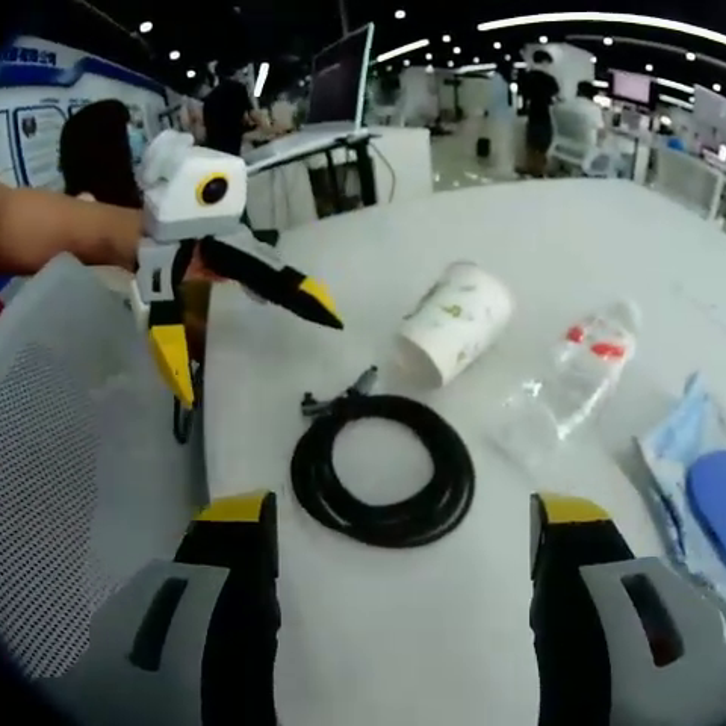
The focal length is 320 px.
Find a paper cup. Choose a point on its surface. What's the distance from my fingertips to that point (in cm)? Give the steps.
Where the fingertips would meet: at (426, 488), depth ~ 12.8 cm
Paper cup: at (465, 310), depth ~ 21.5 cm
Forward = object depth - fingertip depth = 21.5 - 12.8 = 8.7 cm
Right of the fingertips ~ 3.3 cm
Down from the fingertips ~ -8.7 cm
Total distance = sqrt(forward**2 + right**2 + down**2) = sqrt(8.7**2 + 3.3**2 + (-8.7)**2) = 12.7 cm
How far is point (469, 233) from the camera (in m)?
0.43
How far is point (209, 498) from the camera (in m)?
0.18
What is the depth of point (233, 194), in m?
0.19
